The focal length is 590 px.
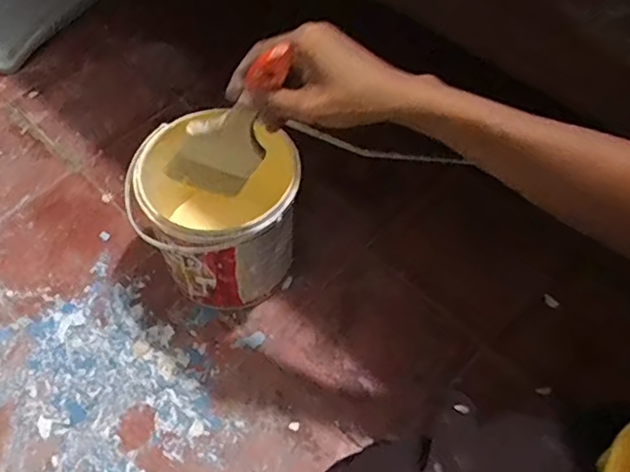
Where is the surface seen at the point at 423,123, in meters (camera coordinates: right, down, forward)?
(0.077, -0.081, 0.431)

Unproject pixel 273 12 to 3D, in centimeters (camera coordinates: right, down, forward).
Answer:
(-6.9, -37.0, 97.7)

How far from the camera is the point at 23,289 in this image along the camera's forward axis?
74.6 cm

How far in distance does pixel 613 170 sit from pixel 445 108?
0.118 meters

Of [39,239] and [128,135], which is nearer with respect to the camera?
[39,239]

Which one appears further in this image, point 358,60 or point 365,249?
point 365,249

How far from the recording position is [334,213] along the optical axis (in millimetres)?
837

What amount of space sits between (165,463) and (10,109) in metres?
0.608

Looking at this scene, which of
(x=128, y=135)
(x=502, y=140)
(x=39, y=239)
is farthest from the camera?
(x=128, y=135)

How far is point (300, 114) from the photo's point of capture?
441 mm

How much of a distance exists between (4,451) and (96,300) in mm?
202

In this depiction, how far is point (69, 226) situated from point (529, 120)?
62.8cm

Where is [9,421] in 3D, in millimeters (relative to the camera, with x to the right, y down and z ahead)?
(-352, 214, 660)

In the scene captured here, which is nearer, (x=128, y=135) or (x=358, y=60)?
(x=358, y=60)

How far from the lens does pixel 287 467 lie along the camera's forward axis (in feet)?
2.145

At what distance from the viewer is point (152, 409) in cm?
67.7

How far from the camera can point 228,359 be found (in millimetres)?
717

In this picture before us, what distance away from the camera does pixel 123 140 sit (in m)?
0.879

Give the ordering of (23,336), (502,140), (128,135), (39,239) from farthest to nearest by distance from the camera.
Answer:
(128,135)
(39,239)
(23,336)
(502,140)

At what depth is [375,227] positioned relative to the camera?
2.678 ft

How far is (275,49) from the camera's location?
42.8cm

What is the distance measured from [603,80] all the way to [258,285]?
41.3 cm

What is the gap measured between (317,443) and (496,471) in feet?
1.154
